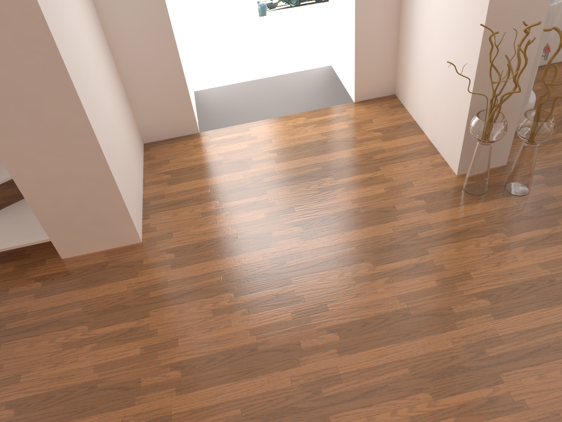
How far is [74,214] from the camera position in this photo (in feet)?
9.29

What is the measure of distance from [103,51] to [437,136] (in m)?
2.31

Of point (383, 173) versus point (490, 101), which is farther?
point (383, 173)

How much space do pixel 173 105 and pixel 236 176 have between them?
0.80 m

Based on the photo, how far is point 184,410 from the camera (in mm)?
2243

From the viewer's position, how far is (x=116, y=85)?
10.8ft

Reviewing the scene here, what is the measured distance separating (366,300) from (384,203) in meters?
0.78

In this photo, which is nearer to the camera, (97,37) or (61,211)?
(61,211)

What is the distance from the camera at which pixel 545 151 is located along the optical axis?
332 centimetres

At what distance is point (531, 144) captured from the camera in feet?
9.13

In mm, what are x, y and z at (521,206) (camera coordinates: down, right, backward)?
(-28, 1468, -2969)

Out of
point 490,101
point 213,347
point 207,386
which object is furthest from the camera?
point 490,101

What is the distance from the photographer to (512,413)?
6.84 ft

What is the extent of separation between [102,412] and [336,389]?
110 centimetres

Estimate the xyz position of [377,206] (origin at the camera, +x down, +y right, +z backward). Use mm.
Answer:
(-30, 616, -3097)

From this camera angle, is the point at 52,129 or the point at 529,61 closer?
the point at 52,129

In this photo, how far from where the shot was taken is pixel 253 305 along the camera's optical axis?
2633mm

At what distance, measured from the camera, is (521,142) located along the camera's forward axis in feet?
11.2

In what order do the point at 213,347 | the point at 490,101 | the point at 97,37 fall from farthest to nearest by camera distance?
the point at 97,37 > the point at 490,101 > the point at 213,347

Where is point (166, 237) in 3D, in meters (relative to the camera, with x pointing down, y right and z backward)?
(0.17, -0.73, -3.09)

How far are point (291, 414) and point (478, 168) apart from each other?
5.94ft

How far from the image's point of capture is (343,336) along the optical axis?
2.44 metres

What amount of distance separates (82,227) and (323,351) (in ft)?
5.26
